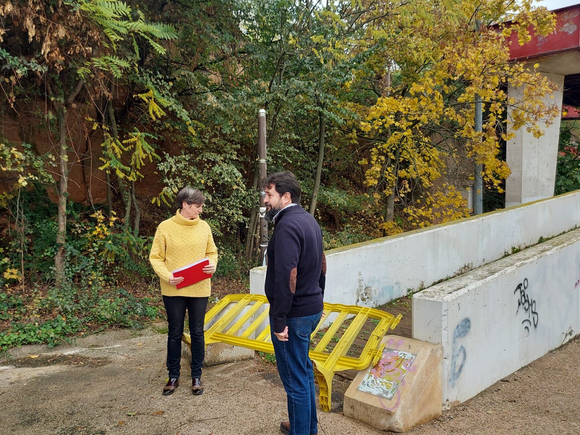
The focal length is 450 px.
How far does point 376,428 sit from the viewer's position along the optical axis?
11.2ft

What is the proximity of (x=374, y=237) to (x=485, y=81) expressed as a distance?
4863 mm

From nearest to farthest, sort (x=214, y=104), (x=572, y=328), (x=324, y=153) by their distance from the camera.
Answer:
(x=572, y=328) < (x=214, y=104) < (x=324, y=153)

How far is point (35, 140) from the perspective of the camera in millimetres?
7301

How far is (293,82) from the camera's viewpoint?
28.3ft

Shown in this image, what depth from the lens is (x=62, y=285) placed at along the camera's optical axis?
6739 millimetres

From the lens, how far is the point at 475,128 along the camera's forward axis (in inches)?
457

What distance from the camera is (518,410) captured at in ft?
13.2

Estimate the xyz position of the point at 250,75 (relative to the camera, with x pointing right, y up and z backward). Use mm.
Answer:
(-810, 2877, -9050)

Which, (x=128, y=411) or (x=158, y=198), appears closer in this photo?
(x=128, y=411)

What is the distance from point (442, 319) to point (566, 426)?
135 cm

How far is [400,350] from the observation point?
374 centimetres

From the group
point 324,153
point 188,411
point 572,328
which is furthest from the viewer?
point 324,153

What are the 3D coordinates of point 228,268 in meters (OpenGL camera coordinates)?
(-1.31, -1.08, -9.34)

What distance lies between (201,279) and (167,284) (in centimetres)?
29

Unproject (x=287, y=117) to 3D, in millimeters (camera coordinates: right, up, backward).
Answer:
(-58, 2150, -9566)

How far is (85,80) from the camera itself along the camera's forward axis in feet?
21.7

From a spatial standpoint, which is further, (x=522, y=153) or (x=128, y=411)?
(x=522, y=153)

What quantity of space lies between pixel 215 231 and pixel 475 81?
260 inches

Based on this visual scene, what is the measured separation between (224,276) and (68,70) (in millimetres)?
4764

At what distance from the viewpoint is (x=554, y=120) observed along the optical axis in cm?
1354

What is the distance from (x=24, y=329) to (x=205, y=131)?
15.6 ft

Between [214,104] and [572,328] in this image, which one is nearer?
[572,328]
